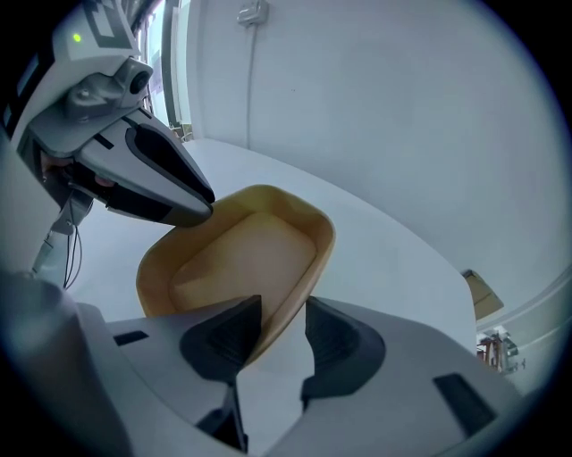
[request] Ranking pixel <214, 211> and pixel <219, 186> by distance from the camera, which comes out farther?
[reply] pixel <219, 186>
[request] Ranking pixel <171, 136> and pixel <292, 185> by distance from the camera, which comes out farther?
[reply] pixel <292, 185>
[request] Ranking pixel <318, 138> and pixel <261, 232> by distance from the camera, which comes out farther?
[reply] pixel <318, 138>
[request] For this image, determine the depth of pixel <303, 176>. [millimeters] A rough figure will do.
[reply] 350
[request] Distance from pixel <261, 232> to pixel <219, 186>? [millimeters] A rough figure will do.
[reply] 219
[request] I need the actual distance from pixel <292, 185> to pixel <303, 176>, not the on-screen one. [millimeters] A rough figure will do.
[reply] 62
